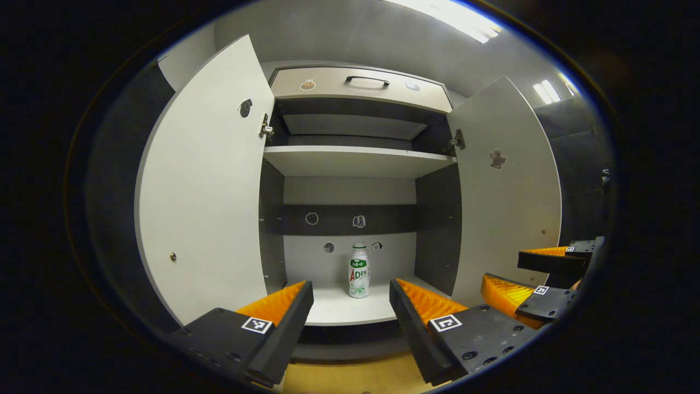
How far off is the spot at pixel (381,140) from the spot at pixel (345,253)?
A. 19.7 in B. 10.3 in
A
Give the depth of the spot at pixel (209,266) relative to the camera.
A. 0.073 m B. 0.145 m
B
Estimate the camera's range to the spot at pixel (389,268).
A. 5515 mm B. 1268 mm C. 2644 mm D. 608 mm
D
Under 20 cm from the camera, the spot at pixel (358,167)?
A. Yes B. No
B
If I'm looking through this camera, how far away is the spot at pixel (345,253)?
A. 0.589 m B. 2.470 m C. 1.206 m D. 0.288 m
A
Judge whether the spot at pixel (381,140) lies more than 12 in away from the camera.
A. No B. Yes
B
